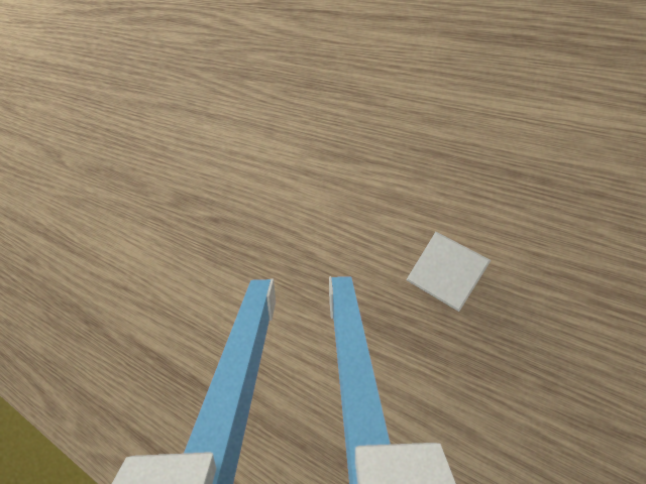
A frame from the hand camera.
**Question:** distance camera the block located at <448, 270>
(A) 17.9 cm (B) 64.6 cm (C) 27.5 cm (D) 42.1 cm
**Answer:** A

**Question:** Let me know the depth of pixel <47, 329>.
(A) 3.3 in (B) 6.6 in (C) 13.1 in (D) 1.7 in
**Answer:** C

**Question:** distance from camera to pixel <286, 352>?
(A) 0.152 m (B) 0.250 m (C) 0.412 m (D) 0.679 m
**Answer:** B

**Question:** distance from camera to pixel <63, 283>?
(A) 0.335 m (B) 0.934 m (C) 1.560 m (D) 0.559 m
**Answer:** A

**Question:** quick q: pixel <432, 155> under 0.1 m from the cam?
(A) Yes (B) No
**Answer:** B

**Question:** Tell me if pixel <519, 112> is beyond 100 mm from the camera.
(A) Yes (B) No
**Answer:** A

